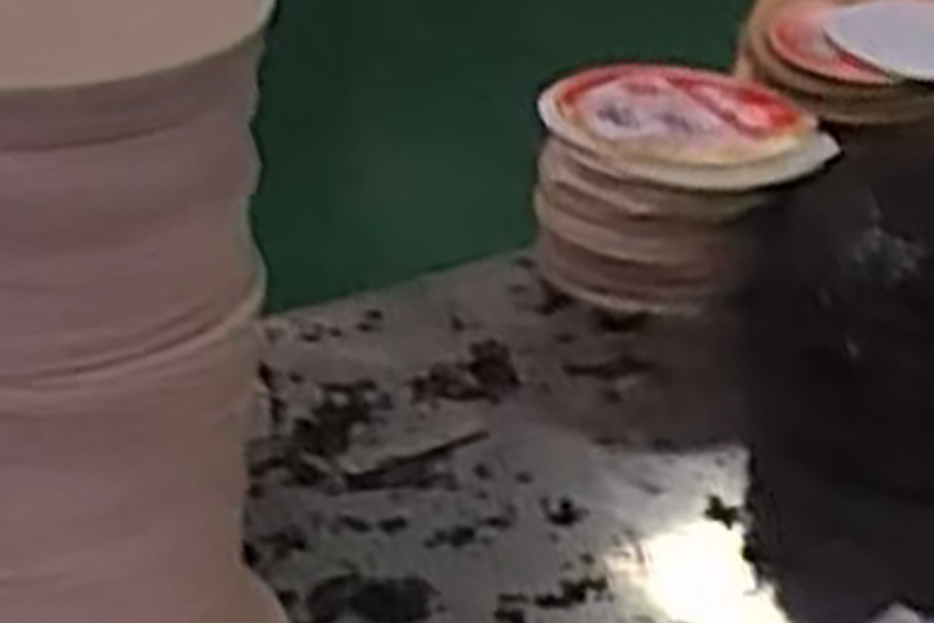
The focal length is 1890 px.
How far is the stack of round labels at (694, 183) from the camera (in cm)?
112.4
